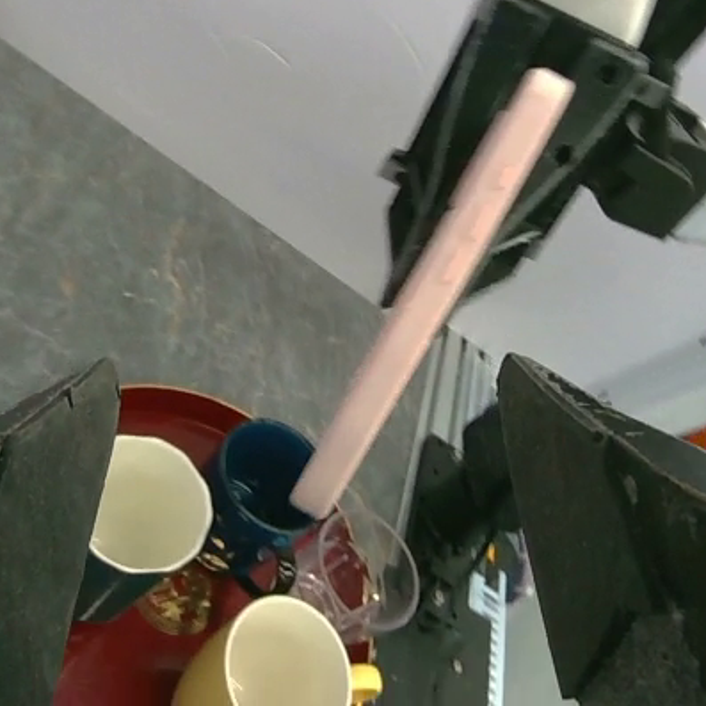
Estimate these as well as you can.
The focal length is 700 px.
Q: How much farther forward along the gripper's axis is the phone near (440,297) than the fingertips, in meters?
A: Approximately 0.042 m.
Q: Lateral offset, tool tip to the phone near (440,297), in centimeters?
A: Roughly 3.7 cm right.
